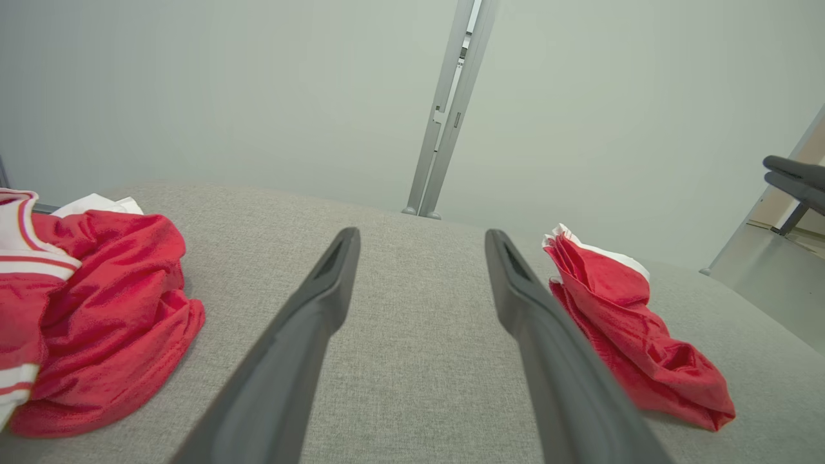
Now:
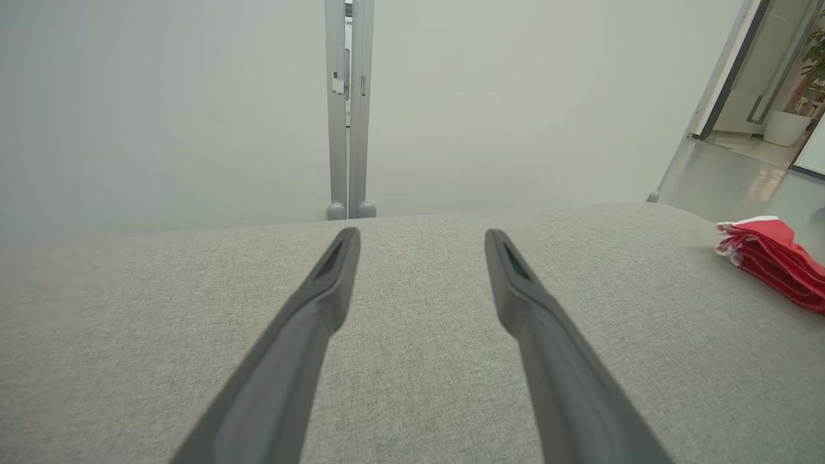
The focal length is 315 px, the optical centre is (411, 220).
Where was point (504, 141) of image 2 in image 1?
[566, 188]
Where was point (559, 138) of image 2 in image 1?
[618, 195]
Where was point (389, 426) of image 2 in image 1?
[457, 334]
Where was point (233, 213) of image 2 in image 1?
[330, 198]
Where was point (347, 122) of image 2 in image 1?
[435, 147]
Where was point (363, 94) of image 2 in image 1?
[455, 126]
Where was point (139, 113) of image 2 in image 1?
[289, 109]
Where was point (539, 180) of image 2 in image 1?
[592, 230]
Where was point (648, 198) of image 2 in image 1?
[700, 271]
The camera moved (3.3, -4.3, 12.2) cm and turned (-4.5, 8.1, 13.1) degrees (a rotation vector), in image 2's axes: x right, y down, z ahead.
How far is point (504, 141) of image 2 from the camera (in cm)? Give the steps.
Match in image 1: (566, 188)
Lens distortion: small
Without the rotation = (566, 188) rotated by (4.5, -8.1, -13.1) degrees = (503, 137)
Shift in y = 137 − 141 = -4 px, too small to triangulate
Estimated depth ≈ 74.6 cm
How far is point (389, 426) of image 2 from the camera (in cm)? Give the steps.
Match in image 1: (457, 334)
Lens distortion: small
Without the rotation = (457, 334) rotated by (4.5, -8.1, -13.1) degrees = (433, 298)
Shift in y = 298 − 426 = -128 px
Pixels from centre = 298 − 220 = 78 px
Depth = (focal length × move down − pixels from centre × move ahead) / shift = (315 × (-4.3) − 78 × 12.2) / (-128) = (-1354.5 − 951.6) / (-128) = -2306.1 / (-128) = 18.0 cm
